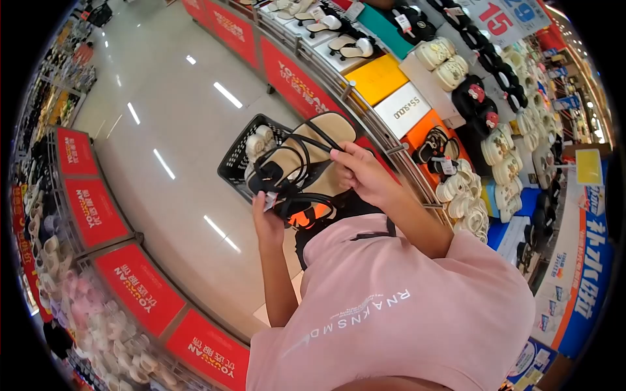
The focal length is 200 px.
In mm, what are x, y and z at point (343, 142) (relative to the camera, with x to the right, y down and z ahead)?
(53, -95, 346)

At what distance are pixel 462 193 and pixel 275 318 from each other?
2.525 ft

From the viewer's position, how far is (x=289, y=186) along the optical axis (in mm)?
402

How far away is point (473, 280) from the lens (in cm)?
16.6

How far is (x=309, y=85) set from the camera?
85.0 cm

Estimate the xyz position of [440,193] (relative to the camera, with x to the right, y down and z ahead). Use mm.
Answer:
(498, -12, 682)

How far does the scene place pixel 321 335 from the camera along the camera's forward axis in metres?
0.216

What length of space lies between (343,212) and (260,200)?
0.535 m

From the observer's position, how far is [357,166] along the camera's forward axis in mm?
310

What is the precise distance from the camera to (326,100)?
84.5cm

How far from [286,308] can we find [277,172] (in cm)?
31.6

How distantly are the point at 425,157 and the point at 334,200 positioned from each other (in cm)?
44.4

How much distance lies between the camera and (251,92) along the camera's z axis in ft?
5.171

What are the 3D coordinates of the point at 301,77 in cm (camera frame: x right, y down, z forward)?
(-6.2, -57.8, 85.2)

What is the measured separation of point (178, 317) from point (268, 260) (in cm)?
130.6

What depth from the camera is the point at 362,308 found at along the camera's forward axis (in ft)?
0.736

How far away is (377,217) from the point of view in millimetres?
577
